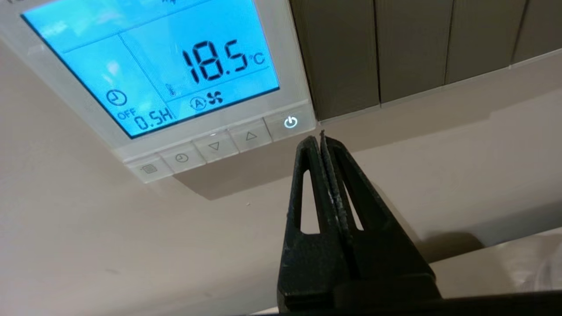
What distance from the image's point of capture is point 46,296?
24.5 cm

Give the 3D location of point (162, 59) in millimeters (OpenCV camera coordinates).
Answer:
(-40, -33, 92)

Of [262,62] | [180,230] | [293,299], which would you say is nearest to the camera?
[293,299]

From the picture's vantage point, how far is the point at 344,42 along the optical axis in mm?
103

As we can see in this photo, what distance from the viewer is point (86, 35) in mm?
83

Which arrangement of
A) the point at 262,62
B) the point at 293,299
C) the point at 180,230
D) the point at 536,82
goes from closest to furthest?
the point at 293,299 → the point at 262,62 → the point at 536,82 → the point at 180,230

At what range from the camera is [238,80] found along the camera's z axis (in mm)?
101

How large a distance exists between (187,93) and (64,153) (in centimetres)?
10.0

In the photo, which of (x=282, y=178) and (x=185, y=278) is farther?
(x=185, y=278)

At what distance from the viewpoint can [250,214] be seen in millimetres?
205

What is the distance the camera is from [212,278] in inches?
10.23

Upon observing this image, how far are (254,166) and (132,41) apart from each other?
0.332 feet

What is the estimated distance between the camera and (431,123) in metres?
0.169

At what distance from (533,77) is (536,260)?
6.25 inches

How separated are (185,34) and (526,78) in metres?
0.180

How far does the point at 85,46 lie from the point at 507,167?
259mm

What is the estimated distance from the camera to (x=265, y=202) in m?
0.198

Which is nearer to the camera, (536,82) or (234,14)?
(234,14)

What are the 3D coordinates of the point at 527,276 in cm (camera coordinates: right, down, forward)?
(19.3, 9.1, 22.0)

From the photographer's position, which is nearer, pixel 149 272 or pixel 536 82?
pixel 536 82

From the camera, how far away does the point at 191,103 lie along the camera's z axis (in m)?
0.104

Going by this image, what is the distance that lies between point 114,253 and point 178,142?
0.159 metres

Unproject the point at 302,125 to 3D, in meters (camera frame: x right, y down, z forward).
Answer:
(0.008, -0.014, 0.118)
